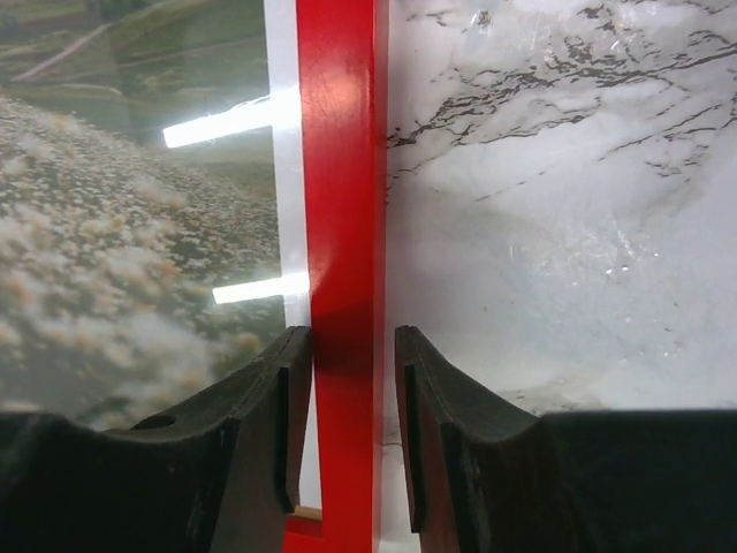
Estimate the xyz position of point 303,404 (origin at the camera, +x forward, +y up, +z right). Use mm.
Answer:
(140, -39, -21)

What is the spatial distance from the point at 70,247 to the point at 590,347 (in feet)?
0.61

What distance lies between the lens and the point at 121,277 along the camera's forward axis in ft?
0.54

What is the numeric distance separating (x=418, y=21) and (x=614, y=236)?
85 millimetres

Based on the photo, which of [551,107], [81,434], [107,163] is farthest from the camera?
[107,163]

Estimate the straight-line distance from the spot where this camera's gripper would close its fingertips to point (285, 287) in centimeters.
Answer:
2.9

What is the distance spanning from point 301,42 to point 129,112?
63 millimetres

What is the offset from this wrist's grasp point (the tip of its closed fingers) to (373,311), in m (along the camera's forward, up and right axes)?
(-0.009, 0.010, 0.007)

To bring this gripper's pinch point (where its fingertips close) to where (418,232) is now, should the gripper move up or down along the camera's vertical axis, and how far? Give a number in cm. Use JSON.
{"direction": "up", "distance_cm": 3.5}

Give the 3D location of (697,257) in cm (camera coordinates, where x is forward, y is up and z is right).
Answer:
(13.4, 0.6, 9.7)

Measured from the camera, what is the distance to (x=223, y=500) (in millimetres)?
65

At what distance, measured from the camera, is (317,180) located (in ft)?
0.42

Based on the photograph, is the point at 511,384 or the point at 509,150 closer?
the point at 509,150

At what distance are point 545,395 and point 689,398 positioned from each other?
0.05 metres

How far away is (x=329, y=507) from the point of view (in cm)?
17.5

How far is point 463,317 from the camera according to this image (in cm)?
15.5

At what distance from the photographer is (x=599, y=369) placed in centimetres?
15.2

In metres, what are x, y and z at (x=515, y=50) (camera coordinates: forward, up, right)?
(0.123, 0.063, 0.040)

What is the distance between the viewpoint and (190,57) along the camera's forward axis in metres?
0.13

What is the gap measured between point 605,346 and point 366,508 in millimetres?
105

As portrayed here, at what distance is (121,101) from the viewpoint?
14.0 cm

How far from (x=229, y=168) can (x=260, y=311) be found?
4.9 cm

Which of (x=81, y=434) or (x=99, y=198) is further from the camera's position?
(x=99, y=198)

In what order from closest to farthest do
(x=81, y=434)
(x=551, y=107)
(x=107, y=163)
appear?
(x=81, y=434) → (x=551, y=107) → (x=107, y=163)

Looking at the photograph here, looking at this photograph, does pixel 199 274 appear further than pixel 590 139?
Yes

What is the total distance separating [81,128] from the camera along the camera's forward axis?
0.479 feet

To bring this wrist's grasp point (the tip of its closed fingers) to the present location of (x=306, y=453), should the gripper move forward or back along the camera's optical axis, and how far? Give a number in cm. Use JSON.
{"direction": "forward", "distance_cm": 3.2}
